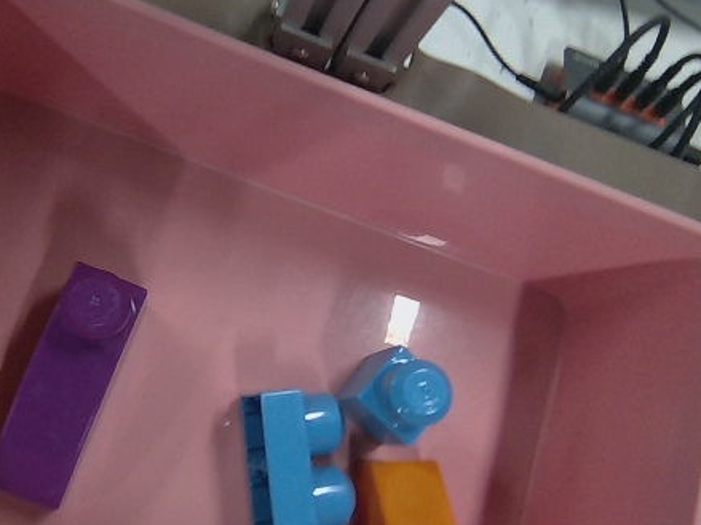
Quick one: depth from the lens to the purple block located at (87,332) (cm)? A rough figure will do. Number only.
29
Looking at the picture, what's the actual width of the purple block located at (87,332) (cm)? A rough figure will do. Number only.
3
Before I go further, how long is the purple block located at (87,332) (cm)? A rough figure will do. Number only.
9
